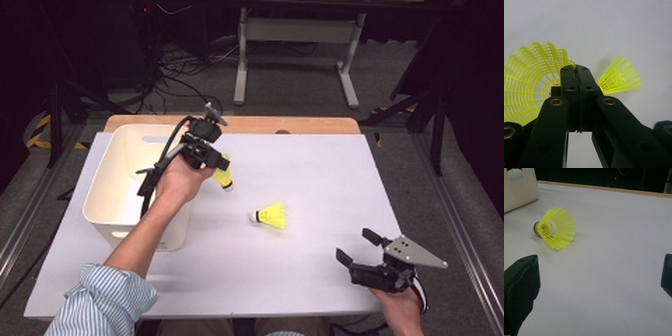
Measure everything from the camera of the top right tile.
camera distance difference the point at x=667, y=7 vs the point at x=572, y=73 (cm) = 26.0
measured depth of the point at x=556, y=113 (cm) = 7.0
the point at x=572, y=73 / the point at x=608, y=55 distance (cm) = 19.9
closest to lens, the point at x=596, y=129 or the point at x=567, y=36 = point at x=596, y=129
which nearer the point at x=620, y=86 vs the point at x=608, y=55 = point at x=620, y=86
